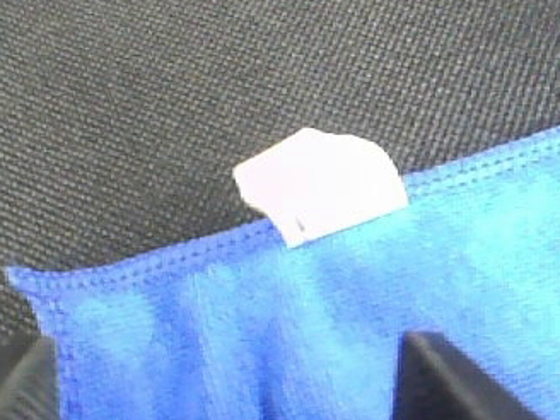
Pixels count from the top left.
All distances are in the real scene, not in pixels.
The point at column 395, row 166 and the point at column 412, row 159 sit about 0.4 centimetres from each other.
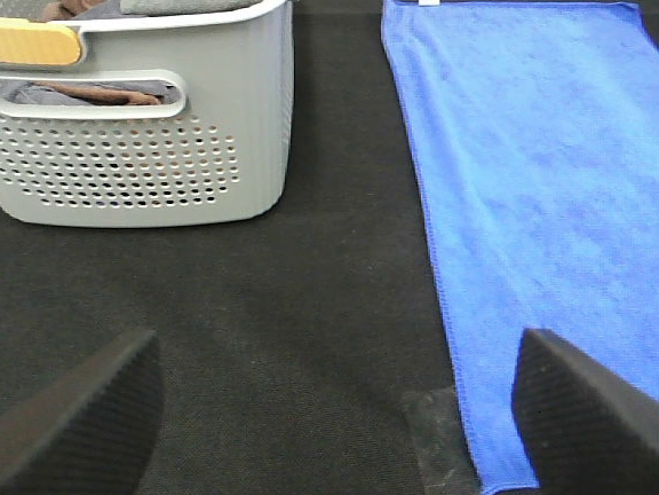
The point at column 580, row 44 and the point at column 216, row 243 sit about 50.4 centimetres from each other.
